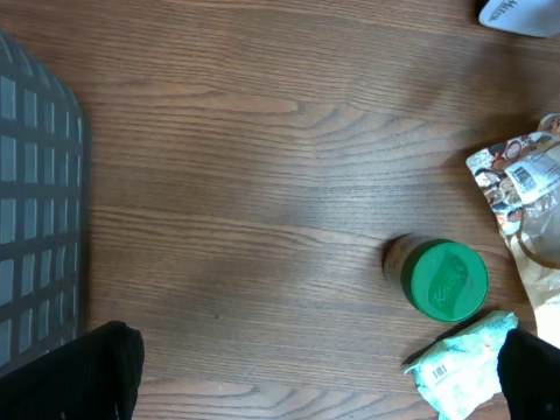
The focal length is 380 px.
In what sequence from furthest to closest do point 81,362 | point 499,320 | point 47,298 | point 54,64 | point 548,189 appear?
point 54,64 → point 499,320 → point 548,189 → point 47,298 → point 81,362

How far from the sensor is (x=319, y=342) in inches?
14.83

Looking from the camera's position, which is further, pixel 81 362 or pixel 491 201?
pixel 491 201

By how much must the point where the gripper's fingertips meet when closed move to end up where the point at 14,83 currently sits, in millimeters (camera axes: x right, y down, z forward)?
(-162, -108, 140)

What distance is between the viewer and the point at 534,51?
0.367m

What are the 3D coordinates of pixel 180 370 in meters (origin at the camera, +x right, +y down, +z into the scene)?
(-0.096, 0.157, 0.380)

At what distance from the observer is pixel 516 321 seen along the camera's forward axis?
1.151 ft

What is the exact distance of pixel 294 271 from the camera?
1.232ft

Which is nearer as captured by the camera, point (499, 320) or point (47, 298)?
point (47, 298)

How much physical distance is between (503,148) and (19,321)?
394 millimetres

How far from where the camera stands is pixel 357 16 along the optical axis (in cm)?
37.0

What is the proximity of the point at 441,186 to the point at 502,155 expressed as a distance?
2.54 inches

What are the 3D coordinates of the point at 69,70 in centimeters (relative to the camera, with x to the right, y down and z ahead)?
(-19.6, -13.1, 37.5)

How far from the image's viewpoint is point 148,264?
378 mm

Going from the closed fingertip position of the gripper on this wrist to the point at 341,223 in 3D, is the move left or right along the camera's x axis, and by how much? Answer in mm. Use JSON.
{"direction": "right", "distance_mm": 53}

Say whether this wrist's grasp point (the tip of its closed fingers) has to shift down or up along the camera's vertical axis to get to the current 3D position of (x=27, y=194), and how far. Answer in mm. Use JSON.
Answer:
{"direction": "up", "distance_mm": 44}

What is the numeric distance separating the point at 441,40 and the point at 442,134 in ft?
0.315

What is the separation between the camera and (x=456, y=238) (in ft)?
1.221

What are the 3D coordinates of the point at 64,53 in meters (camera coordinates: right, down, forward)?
(-0.201, -0.147, 0.375)

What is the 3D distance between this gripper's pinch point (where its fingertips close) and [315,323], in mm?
294

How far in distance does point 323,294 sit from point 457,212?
0.526ft

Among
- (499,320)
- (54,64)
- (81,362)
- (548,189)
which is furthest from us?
(54,64)

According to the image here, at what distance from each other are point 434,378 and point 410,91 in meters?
0.286

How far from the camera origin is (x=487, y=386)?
0.356 metres

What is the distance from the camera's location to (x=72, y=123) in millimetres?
319

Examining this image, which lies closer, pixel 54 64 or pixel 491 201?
pixel 491 201

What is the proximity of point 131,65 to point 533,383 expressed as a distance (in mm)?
397
